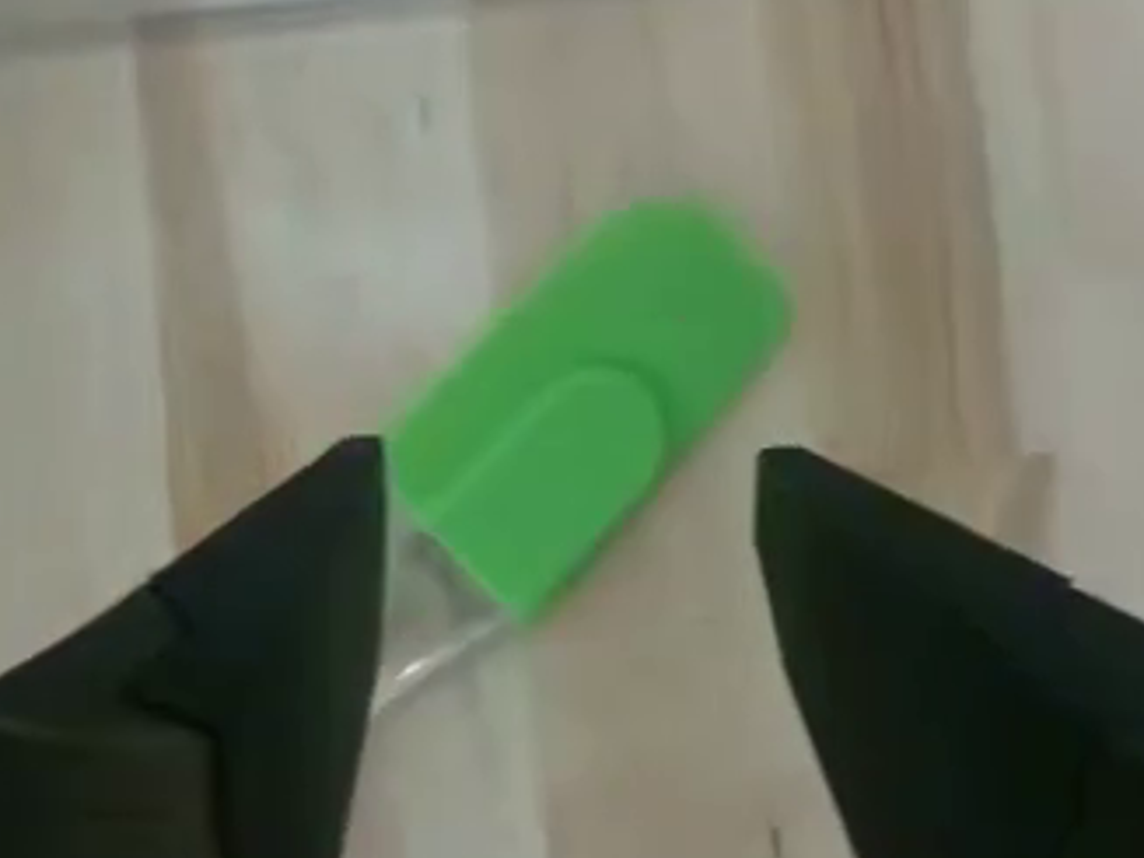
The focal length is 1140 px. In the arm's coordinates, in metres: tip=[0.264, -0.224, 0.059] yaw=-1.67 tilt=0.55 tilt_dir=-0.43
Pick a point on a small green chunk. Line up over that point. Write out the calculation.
Small green chunk: pixel (589, 439)
Going straight down, the gripper lands at: (471, 489)
Error right in the picture ~ 0.017 m
Error up in the picture ~ 0.007 m
Picture right, in the arm's axes = (cos(yaw), sin(yaw)) = (cos(-1.67), sin(-1.67)) = (-0.099, -0.995)
Picture up, in the arm's axes = (-sin(yaw), cos(yaw)) = (0.995, -0.099)
Move = error right * picture right + error up * picture up = 0.017 * (-0.099, -0.995) + 0.007 * (0.995, -0.099) = (0.005, -0.018) m
Goal = tip + move = (0.264, -0.224) + (0.005, -0.018) = (0.269, -0.242) m
Length of the move = sqrt(0.005**2 + (-0.018)**2) = 0.019 m
Lined up to begin with (within 0.02 m)? 0.019 < 0.02, so yes
